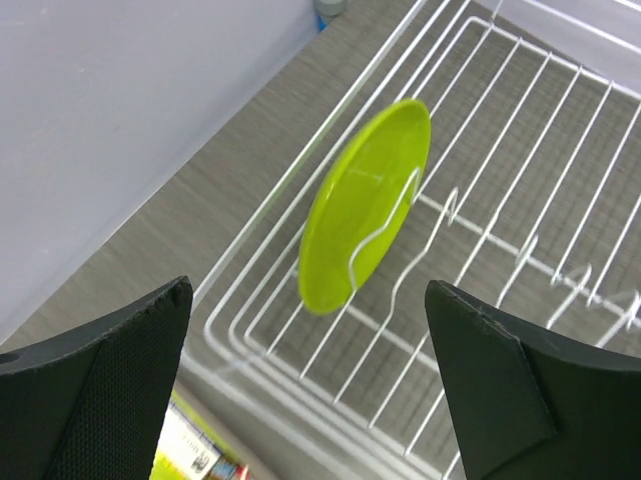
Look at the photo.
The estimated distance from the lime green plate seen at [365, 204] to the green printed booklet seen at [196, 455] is 8.0 inches.
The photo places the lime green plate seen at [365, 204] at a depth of 10.1 inches.
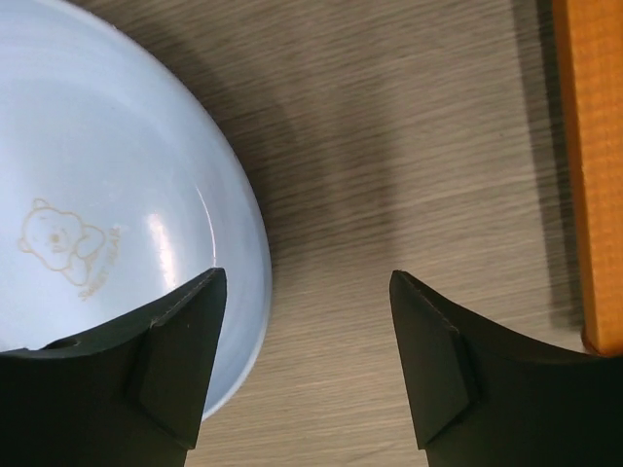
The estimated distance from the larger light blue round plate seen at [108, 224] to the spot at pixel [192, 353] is 3.5 inches.
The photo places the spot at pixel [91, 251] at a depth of 6.8 inches.
